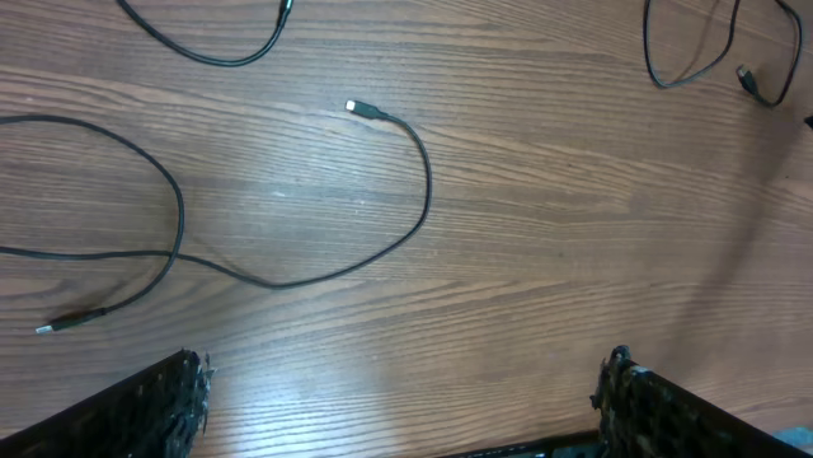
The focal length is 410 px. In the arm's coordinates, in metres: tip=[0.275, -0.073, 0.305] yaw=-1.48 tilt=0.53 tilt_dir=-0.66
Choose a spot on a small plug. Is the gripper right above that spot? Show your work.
Small plug: pixel (360, 108)
Going straight down, the gripper lands at: (281, 240)
Error right in the image ≈ 0.075 m
Error up in the image ≈ 0.128 m
Image right, in the arm's axes = (cos(yaw), sin(yaw)) = (cos(-1.48), sin(-1.48)) = (0.091, -0.996)
Image up, in the arm's axes = (-sin(yaw), cos(yaw)) = (0.996, 0.091)
Move = error right × image right + error up × image up = 0.075 × (0.091, -0.996) + 0.128 × (0.996, 0.091) = (0.134, -0.063) m
Goal = tip + move = (0.275, -0.073) + (0.134, -0.063) = (0.409, -0.136) m
Length of the move = √(0.134² + (-0.063)²) = 0.148 m
Lined up (within 0.02 m)? 0.148 ≥ 0.02, so no
